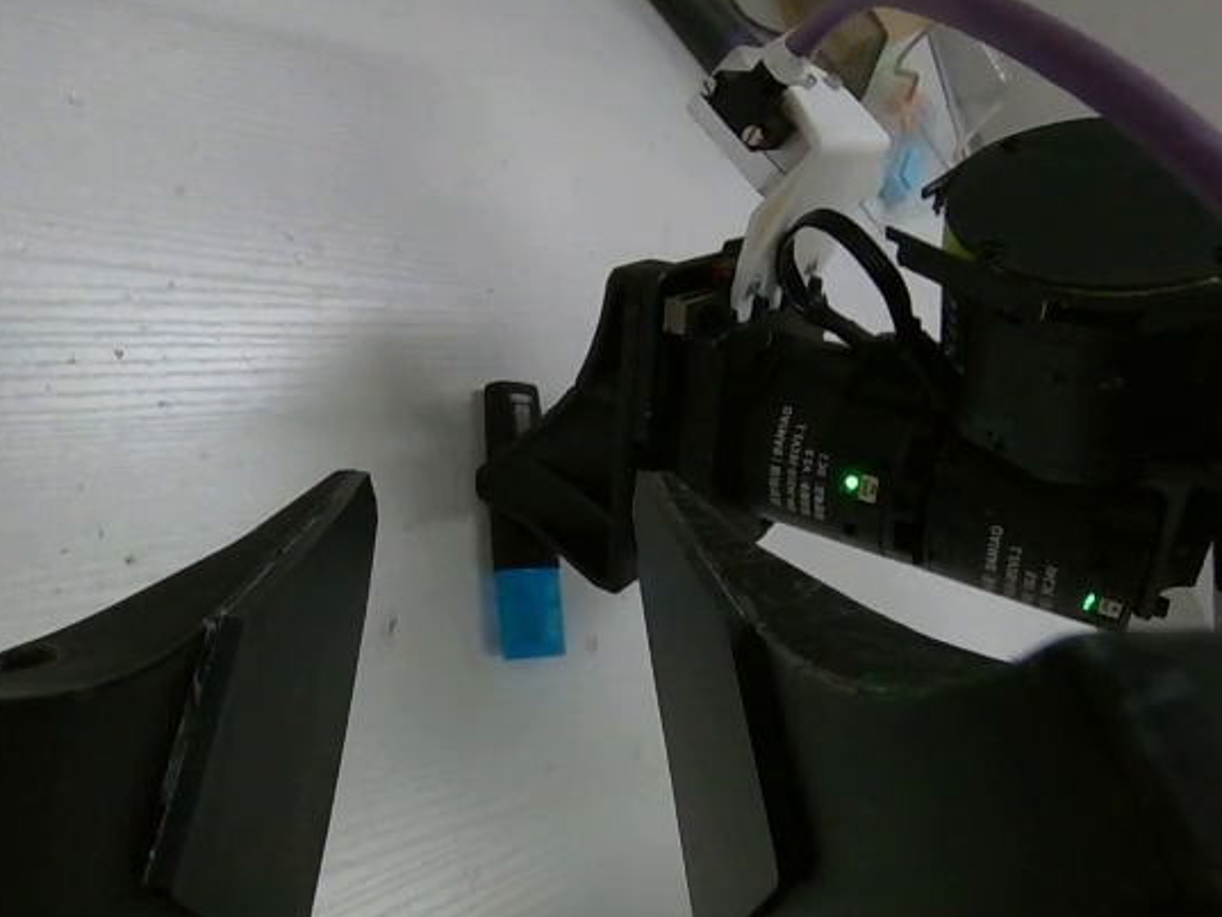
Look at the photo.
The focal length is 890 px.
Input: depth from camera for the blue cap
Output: Close to 32.4 centimetres.
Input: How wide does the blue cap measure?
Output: Probably around 2.2 centimetres.
